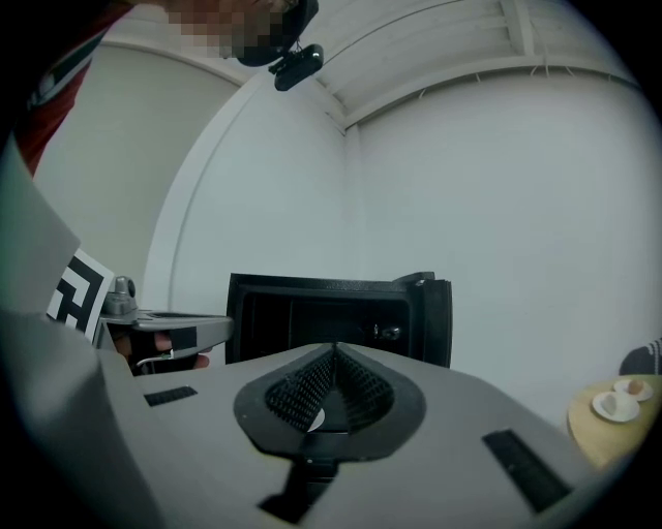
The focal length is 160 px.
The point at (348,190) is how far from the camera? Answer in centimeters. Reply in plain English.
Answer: From where the picture was taken, the point at (348,190) is about 134.4 cm away.
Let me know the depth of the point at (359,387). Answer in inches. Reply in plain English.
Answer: The z-distance from the camera to the point at (359,387) is 3.0 in.
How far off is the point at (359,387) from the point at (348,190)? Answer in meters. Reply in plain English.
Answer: The point at (359,387) lies at a distance from the point at (348,190) of about 1.483 m.
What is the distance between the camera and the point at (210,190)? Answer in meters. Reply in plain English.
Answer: Relative to the camera, the point at (210,190) sits at a depth of 0.570 m.
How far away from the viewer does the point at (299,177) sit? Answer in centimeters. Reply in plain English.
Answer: The point at (299,177) sits 101.5 cm from the camera.
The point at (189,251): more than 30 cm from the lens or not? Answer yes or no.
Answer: Yes.
